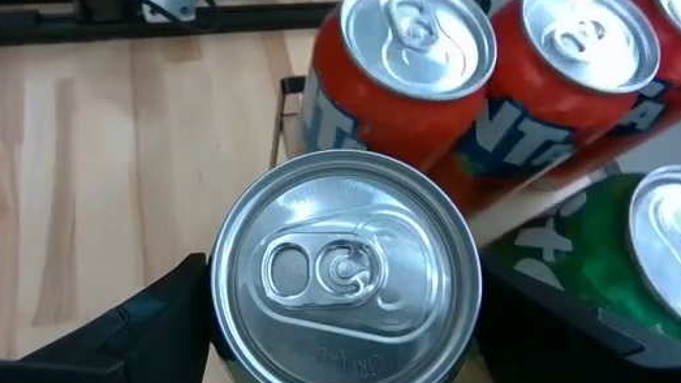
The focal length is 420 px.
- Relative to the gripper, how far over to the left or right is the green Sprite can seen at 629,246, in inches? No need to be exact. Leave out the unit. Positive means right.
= 3
